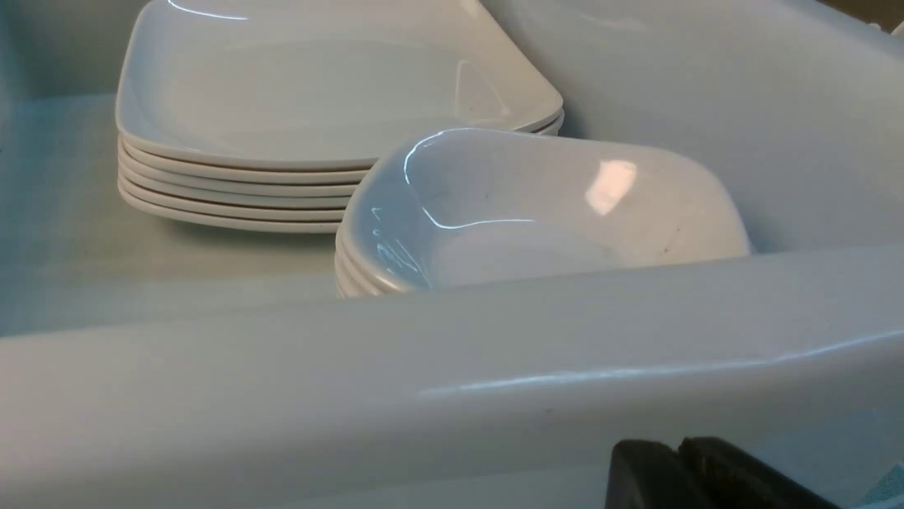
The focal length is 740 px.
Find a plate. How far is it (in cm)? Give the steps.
Location: (289, 85)
Edge pixels: (120, 85), (551, 85)
Apparent size = 551 - 120 = 431 px
True size: about 24.4 cm
Depth = focal length * true size / apparent size = 740 * 24.4 / 431 = 41.9 cm
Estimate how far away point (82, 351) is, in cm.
11.9
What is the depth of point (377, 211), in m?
0.248
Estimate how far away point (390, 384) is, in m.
0.118
